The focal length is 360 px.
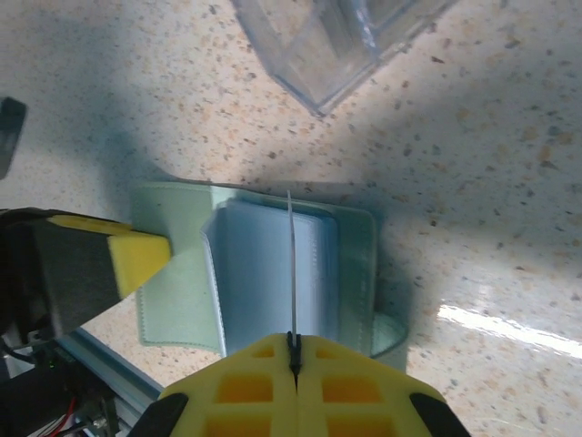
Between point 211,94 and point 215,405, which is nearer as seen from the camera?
point 215,405

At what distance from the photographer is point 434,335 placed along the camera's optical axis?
137 mm

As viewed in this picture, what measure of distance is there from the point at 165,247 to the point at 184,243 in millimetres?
12

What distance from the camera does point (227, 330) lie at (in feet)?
0.571

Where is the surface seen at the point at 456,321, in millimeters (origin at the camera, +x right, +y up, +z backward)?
(61, -37, -130)

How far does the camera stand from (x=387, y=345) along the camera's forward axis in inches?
5.81

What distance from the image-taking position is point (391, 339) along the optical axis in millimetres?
147

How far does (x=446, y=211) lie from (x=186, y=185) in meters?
0.142

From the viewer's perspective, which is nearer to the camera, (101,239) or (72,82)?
(101,239)

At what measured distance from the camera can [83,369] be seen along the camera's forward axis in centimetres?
38.2

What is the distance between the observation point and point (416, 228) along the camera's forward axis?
13.2 cm

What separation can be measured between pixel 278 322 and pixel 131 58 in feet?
0.583

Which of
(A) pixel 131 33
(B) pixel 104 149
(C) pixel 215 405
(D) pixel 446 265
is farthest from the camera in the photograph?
(B) pixel 104 149

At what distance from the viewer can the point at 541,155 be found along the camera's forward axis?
0.104m

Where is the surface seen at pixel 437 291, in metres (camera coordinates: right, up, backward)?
(0.054, -0.026, -0.132)

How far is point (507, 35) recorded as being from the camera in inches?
4.03

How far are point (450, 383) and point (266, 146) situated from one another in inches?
4.94

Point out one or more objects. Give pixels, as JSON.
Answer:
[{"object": "credit card", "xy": [293, 264]}]
